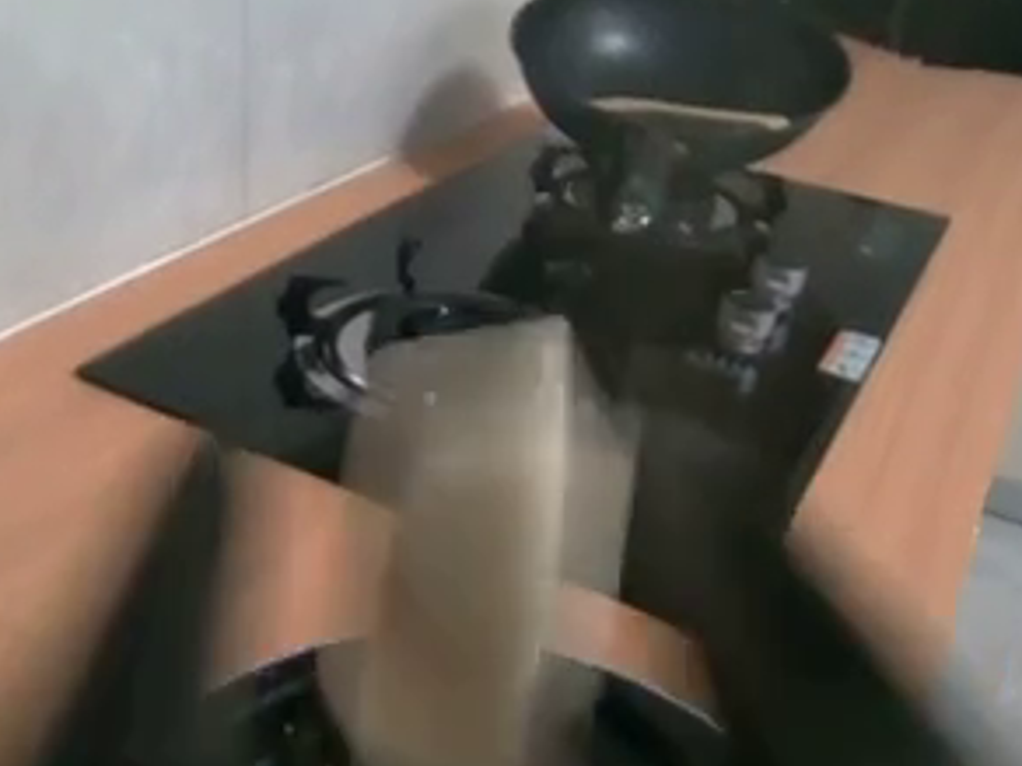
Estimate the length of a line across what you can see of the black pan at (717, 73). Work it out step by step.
Real size ≈ 26.4 cm
Opposite edges: (520, 58), (845, 84)
Size in the image = sqrt((845 - 520)^2 + (84 - 58)^2) = 326 px
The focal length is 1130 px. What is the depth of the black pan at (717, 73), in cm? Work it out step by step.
Depth = focal length * real size / size in the image = 1130 * 26.4 / 326 = 91.5 cm
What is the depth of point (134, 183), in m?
0.803
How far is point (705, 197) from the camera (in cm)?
82.1
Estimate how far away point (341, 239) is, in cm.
91.5
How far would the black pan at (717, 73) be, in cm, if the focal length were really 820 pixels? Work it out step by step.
Depth = focal length * real size / size in the image = 820 * 26.4 / 326 = 66.4 cm
